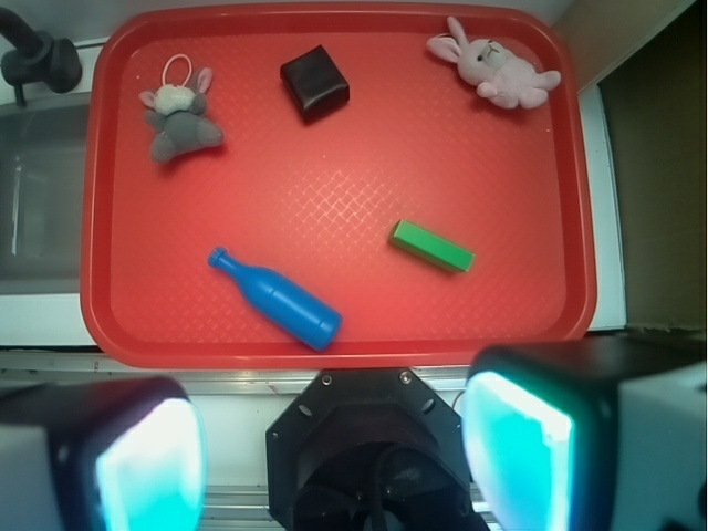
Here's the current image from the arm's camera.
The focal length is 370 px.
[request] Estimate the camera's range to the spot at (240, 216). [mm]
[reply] About 302 mm
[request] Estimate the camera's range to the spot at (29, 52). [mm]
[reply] About 275 mm
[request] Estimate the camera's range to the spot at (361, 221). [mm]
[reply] About 303 mm
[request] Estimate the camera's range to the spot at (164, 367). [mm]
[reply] About 283 mm
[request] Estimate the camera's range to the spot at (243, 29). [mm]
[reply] About 308 mm
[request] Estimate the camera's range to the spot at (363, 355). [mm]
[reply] About 279 mm
